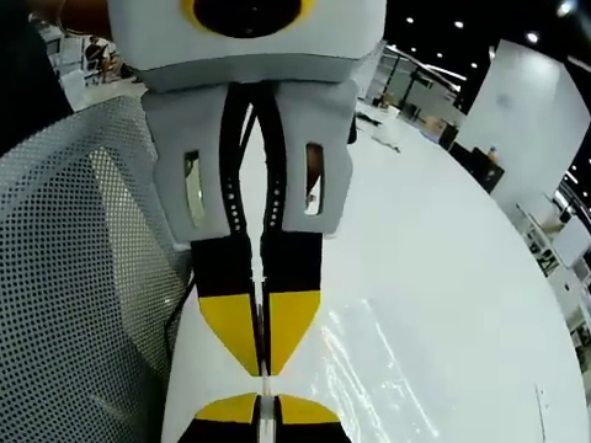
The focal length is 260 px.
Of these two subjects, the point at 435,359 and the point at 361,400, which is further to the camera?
the point at 435,359

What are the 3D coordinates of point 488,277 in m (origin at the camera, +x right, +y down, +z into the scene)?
(0.403, 0.091, 0.420)

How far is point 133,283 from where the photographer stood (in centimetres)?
17.0

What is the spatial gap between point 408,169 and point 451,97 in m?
5.63

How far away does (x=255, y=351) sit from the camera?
100mm

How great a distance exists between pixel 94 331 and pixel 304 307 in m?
0.14

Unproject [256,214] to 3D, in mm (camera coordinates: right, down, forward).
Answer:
(-47, -9, 315)

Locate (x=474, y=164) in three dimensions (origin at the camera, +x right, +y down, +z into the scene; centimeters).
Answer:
(171.2, -62.3, 201.9)

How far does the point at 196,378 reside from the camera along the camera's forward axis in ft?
0.50

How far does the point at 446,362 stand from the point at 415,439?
0.11 metres

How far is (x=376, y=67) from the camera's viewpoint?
505.0 cm

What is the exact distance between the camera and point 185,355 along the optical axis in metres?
0.16

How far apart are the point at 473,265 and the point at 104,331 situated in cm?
57.5

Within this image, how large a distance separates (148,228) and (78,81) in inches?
186.13

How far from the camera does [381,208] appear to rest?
437 mm

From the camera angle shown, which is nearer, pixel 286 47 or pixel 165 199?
pixel 286 47

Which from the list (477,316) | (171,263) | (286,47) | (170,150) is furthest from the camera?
(477,316)

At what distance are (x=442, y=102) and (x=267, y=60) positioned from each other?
6.29 metres

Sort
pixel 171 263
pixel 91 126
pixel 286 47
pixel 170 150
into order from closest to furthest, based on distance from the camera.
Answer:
pixel 286 47 < pixel 170 150 < pixel 91 126 < pixel 171 263

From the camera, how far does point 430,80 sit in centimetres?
463.7

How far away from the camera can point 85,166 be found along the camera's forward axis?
0.436ft

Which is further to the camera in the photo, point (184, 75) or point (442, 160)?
point (442, 160)

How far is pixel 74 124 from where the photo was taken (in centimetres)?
11.9
